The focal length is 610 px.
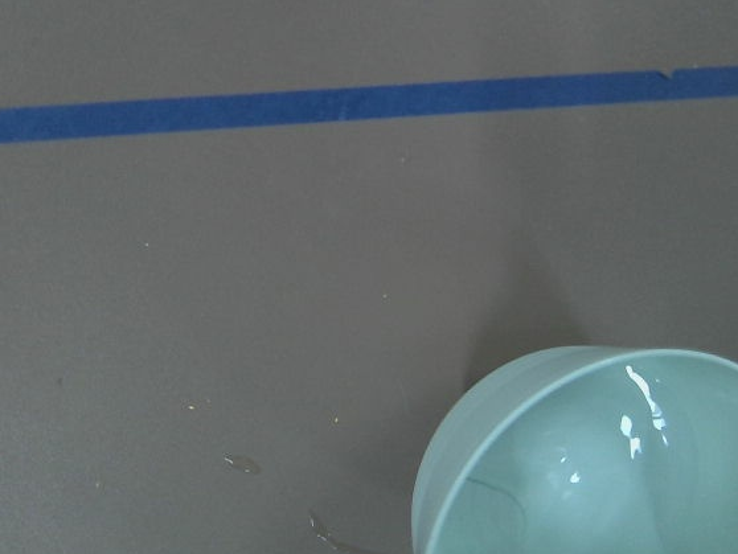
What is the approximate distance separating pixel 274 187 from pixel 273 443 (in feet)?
0.30

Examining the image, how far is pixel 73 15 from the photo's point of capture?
0.18m

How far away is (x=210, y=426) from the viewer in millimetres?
216

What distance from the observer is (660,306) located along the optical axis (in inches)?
8.79

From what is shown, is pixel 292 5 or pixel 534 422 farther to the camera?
pixel 534 422

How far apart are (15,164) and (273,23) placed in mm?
90

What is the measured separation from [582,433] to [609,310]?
45 mm

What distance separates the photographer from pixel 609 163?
207 millimetres

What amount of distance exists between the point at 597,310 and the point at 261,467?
13.4 centimetres

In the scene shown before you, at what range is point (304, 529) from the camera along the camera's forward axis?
230 mm

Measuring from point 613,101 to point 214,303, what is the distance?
14.9cm

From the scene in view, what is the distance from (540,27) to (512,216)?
0.201 feet

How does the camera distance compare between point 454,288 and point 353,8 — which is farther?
point 454,288

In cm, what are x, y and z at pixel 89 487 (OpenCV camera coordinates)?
(-9.7, 7.3, 21.7)

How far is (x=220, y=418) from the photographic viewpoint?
0.22 m

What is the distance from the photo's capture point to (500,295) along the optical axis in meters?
0.21

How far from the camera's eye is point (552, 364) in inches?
8.06

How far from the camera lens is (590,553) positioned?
8.52 inches

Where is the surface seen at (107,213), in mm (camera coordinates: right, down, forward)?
(-82, -20, 194)

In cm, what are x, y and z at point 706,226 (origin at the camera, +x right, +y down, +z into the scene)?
(12.1, -1.8, 21.7)

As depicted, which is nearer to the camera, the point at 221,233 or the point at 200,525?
the point at 221,233
